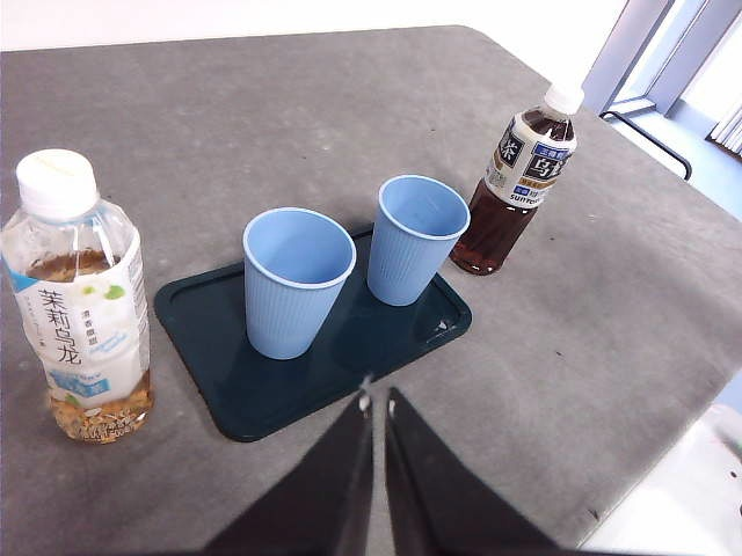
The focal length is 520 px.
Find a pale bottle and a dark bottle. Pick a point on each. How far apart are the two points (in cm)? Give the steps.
Pale bottle: at (81, 299), depth ≈ 25.7 cm
Dark bottle: at (518, 189), depth ≈ 50.1 cm
Gap in the image plane ≈ 29.3 cm
Depth gap = 50.1 − 25.7 = 24.4 cm
Distance = √(gap in the image plane² + depth gap²) = √(29.3² + 24.4²) = 38.1 cm
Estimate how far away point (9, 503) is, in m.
0.327
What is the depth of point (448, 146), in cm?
75.8
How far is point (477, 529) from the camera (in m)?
0.070
